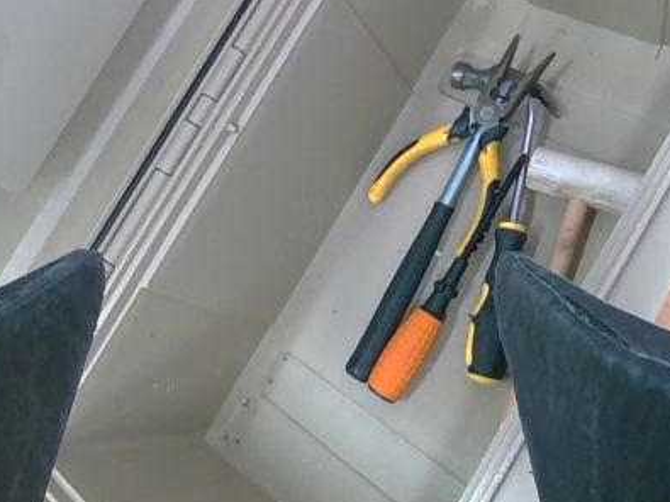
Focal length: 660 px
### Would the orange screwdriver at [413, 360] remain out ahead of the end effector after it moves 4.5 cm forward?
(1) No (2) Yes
2

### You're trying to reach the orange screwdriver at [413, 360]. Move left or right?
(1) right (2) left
1

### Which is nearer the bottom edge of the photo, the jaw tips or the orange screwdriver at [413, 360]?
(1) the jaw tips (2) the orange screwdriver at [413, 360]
2

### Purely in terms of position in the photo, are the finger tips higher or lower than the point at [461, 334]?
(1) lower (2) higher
2

